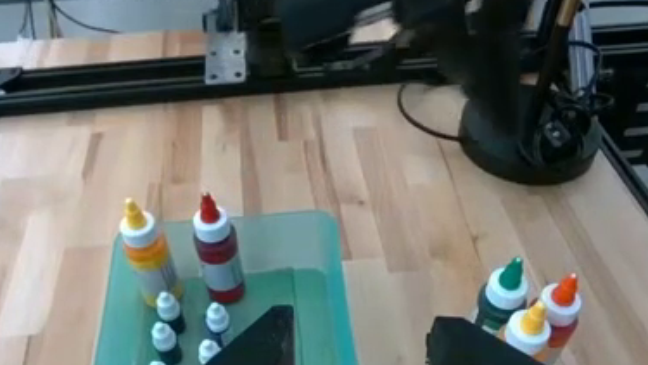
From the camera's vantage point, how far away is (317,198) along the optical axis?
58.9cm

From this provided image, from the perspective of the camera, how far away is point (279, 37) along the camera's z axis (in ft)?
2.251

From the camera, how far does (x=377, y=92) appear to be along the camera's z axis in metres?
0.723

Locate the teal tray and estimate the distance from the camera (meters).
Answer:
(322, 265), 0.523 meters

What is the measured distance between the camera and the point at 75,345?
18.16 inches

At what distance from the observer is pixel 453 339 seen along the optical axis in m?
0.088

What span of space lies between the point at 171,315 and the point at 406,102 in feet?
1.313

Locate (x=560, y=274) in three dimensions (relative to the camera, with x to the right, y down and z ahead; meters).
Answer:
(0.219, 0.085, 0.514)

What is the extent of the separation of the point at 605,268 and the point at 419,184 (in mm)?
199

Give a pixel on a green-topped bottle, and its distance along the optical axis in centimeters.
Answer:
(505, 286), 38.7 centimeters

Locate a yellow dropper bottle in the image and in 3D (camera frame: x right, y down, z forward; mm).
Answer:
(139, 244), at (-144, 49, 431)

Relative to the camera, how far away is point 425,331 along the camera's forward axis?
0.471m

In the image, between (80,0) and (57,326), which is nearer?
(57,326)

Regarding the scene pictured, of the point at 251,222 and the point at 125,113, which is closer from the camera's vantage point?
the point at 251,222

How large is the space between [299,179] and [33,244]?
0.905 ft

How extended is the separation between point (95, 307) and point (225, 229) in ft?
0.512

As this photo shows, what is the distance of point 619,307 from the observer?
0.487 m

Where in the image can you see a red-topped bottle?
(216,248)

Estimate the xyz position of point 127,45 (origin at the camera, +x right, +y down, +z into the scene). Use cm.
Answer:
(-27.9, -19.2, 80.8)

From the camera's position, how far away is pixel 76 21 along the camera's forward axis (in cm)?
260.4

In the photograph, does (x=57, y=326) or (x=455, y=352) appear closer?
(x=455, y=352)
